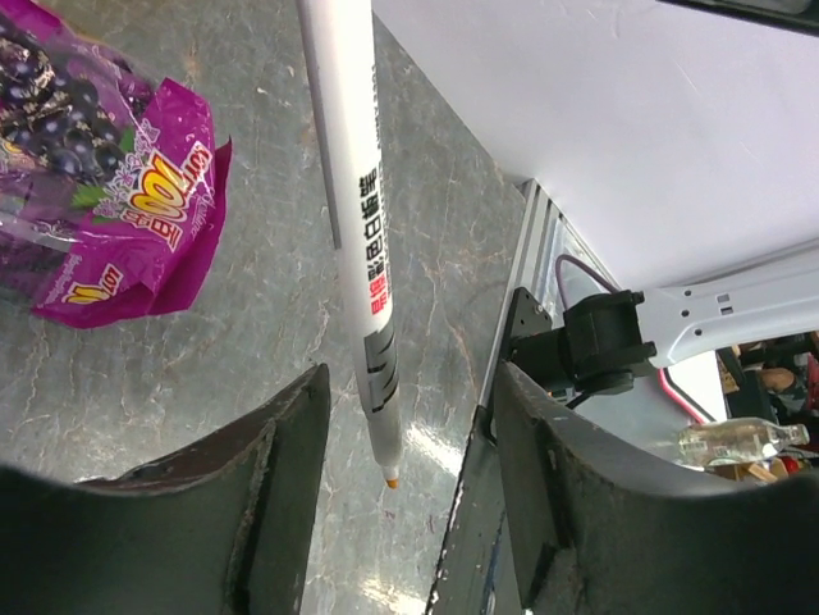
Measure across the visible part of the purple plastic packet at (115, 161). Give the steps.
Physical size: about 14.1 cm
Endpoints: (115, 50), (115, 320)
Size in the image = 320 - 50 = 270 px
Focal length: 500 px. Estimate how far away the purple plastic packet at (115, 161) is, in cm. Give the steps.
Depth = focal length * physical size / size in the image = 500 * 14.1 / 270 = 26.1 cm
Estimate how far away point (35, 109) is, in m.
0.221
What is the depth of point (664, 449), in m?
0.772
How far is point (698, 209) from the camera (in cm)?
68.9
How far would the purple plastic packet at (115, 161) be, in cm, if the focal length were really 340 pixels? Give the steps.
Depth = focal length * physical size / size in the image = 340 * 14.1 / 270 = 17.8 cm
